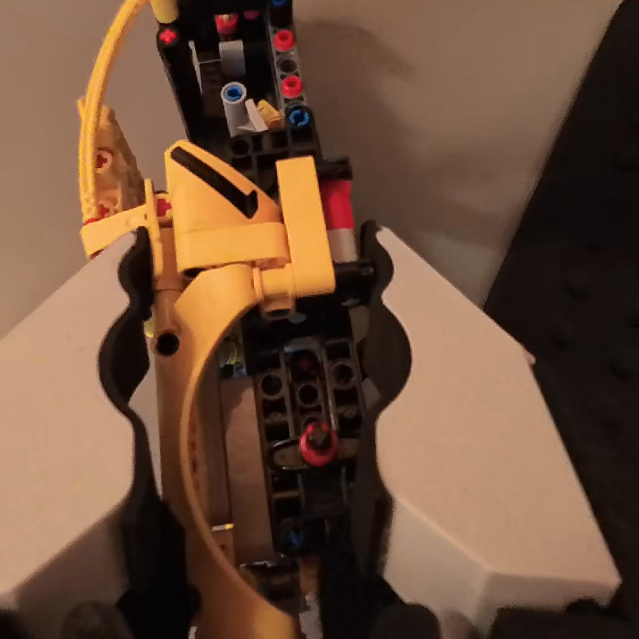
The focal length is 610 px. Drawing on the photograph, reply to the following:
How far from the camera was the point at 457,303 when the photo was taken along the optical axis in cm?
10.9

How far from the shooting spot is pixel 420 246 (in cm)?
26.2

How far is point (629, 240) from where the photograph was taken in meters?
0.251

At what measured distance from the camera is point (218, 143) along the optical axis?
179mm

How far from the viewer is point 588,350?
0.234 m

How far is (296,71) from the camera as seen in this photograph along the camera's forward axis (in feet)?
0.535

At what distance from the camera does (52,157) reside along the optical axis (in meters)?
0.255

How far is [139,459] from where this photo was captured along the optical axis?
0.076 m
